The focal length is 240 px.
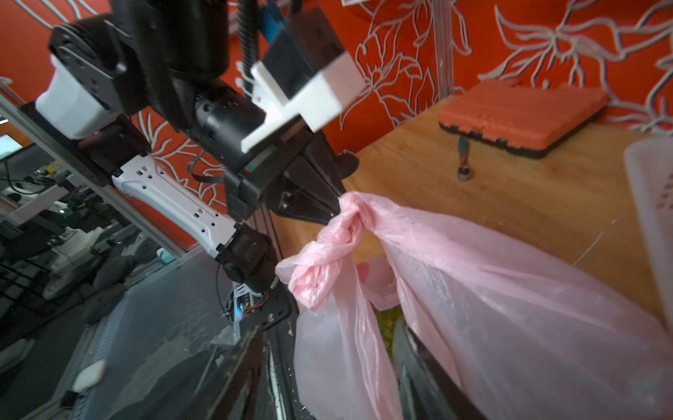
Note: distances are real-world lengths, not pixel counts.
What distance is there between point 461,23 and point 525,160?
447mm

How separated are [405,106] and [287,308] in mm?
726

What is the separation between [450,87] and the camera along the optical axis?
32.32 inches

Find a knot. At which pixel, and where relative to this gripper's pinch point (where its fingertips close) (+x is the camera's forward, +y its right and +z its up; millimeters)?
[350, 222], offset (61, 13, 40)

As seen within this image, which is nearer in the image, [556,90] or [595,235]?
[595,235]

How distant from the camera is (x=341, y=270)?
167mm

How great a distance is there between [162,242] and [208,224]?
1.434ft

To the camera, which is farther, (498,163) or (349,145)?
(349,145)

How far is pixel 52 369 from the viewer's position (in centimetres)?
59.5

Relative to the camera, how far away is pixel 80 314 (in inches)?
28.19

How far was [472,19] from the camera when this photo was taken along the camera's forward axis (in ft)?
2.12

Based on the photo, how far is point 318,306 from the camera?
0.15 m

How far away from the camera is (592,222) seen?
0.36 m

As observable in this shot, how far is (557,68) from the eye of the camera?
0.53m

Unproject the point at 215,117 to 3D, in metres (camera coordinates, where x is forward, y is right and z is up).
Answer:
(0.177, -0.085, 0.061)

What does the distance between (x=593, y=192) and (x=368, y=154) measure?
0.49 metres

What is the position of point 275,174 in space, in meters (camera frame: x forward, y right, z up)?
(0.166, -0.038, 0.020)

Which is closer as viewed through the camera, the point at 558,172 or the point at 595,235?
the point at 595,235
